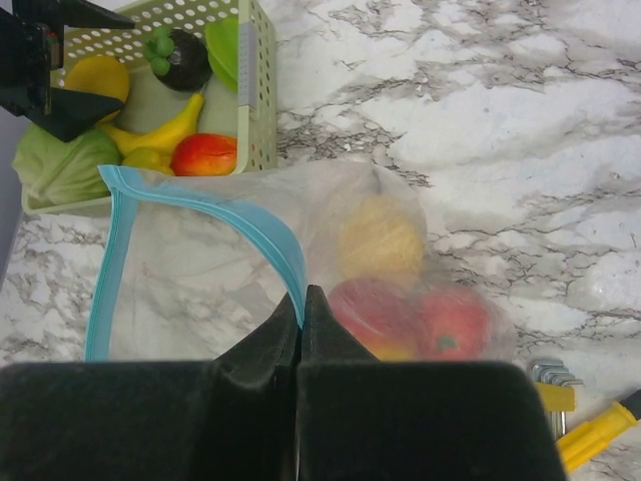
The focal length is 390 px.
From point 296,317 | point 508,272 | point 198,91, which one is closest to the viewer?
point 296,317

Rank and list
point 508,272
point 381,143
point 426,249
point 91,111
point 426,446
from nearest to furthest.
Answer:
point 426,446 → point 508,272 → point 426,249 → point 381,143 → point 91,111

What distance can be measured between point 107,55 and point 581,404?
59.6 cm

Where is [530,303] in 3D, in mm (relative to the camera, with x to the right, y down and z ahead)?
(169, 49, 318)

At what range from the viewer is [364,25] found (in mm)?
399

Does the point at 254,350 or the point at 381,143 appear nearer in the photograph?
the point at 254,350

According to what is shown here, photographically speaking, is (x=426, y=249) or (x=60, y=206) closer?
(x=426, y=249)

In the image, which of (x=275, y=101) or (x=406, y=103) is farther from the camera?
(x=275, y=101)

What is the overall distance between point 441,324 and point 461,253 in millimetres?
77

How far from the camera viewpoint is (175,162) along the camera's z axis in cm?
40.5

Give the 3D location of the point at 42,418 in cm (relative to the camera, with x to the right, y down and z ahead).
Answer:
(-2.2, 1.4, 3.1)

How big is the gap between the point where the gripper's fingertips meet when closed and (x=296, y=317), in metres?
0.039

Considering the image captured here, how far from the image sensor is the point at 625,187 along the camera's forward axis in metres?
0.303

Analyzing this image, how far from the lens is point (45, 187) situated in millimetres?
410

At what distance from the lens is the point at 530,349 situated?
0.314 m

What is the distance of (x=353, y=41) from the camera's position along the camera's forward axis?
402mm

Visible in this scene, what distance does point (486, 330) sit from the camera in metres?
0.304

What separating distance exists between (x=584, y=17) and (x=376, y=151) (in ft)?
0.669

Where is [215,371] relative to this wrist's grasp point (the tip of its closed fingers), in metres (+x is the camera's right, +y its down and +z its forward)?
(-0.004, -0.007, -0.112)

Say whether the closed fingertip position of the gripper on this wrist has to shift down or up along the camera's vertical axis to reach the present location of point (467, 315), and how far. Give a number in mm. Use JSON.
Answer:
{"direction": "down", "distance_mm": 35}

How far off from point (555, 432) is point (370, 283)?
182 mm

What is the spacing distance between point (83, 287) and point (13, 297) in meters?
0.139

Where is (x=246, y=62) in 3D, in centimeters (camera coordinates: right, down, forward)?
(-6.7, -15.8, 34.5)

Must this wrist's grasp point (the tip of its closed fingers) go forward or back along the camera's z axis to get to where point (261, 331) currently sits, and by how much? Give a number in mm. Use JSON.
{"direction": "back", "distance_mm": 51}

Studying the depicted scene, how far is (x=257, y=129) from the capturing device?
0.359 meters

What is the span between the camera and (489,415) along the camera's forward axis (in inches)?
1.21

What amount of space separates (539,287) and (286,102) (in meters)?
0.303
